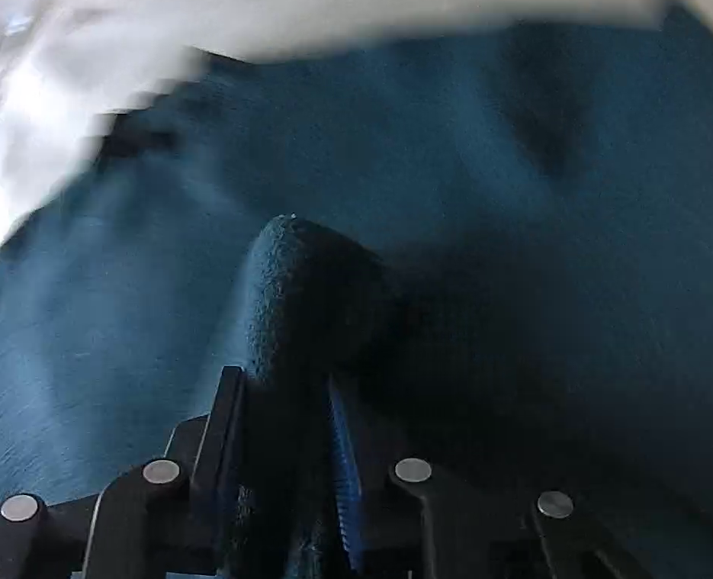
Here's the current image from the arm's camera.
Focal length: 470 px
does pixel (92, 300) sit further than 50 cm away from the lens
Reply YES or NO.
NO.
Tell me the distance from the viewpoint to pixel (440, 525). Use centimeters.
6.5 cm.
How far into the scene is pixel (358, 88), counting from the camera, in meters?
0.207 m.
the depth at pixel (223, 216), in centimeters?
20.7 cm.
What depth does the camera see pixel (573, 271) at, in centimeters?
13.4 cm.
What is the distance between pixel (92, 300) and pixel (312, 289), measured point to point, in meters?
0.162 m.
